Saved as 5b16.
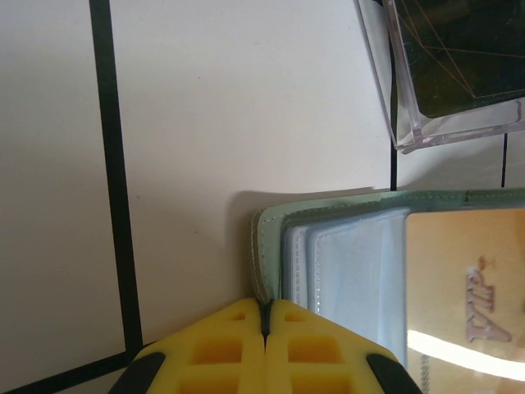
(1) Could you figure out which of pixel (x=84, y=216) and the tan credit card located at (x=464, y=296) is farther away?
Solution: the tan credit card located at (x=464, y=296)
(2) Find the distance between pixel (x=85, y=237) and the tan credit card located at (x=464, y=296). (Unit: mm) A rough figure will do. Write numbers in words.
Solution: one hundred twenty-seven millimetres
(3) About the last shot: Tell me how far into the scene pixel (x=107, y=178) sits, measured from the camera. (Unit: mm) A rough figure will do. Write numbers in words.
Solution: seventy-one millimetres
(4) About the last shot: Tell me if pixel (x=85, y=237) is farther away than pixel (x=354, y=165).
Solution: no
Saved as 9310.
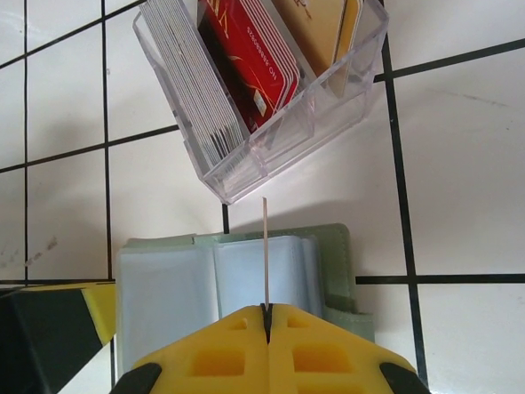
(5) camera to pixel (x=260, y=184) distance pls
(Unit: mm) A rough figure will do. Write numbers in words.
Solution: two hundred two millimetres
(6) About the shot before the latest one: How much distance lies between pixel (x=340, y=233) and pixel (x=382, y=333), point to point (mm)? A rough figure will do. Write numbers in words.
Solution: forty-five millimetres
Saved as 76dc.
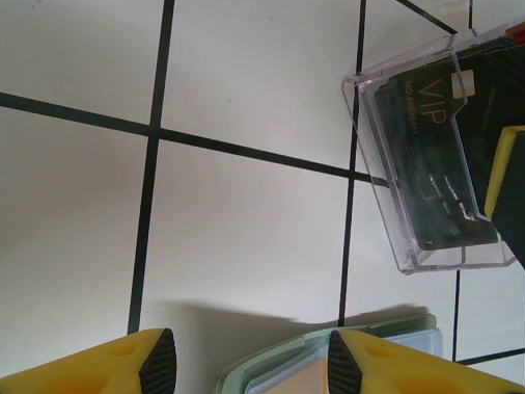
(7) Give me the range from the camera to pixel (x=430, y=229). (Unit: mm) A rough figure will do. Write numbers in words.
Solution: two hundred sixteen millimetres
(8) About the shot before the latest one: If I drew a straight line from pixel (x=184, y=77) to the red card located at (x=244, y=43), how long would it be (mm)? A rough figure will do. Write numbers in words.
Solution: thirty-one millimetres
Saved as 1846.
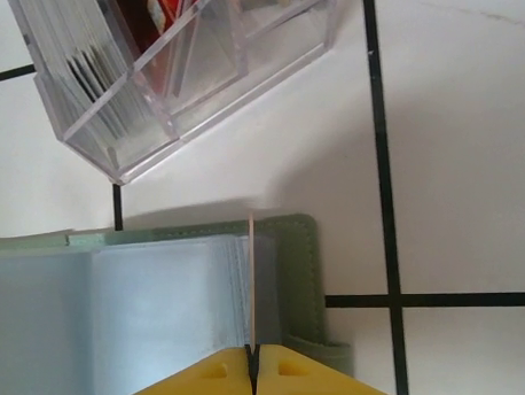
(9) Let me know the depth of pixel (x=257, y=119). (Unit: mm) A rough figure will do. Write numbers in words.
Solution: one hundred fifty-six millimetres
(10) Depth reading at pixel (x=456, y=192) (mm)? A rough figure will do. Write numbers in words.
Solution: one hundred thirty-four millimetres
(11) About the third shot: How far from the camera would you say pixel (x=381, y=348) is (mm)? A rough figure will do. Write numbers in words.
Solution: seventy-eight millimetres
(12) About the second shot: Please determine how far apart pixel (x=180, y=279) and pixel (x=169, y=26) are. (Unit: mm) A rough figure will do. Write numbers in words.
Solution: one hundred forty-two millimetres
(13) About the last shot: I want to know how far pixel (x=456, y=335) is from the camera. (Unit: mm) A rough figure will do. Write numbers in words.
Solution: one hundred thirty-two millimetres
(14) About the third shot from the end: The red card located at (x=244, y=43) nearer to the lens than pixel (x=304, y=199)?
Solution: yes
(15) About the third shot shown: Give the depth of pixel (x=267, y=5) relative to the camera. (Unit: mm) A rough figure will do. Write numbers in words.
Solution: one hundred seventy millimetres
